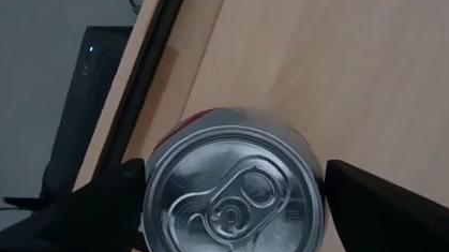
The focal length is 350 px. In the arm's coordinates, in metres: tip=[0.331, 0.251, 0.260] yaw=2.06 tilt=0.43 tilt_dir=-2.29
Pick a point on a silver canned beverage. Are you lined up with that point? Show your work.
Silver canned beverage: pixel (230, 205)
Spot straight below the gripper: (239, 177)
Gap right in the picture: about -0.002 m
Gap up in the picture: about -0.007 m
Picture right, in the arm's axes = (cos(yaw), sin(yaw)) = (cos(2.06), sin(2.06)) = (-0.470, 0.883)
Picture up, in the arm's axes = (-sin(yaw), cos(yaw)) = (-0.883, -0.470)
Move = gap right * picture right + gap up * picture up = -0.002 * (-0.470, 0.883) + (-0.007) * (-0.883, -0.470) = (0.007, 0.002) m
New position = tip + move = (0.331, 0.251) + (0.007, 0.002) = (0.338, 0.253) m
Distance to move = sqrt(0.007^2 + 0.002^2) = 0.007 m
Lined up (within 0.02 m)? 0.007 < 0.02, so yes
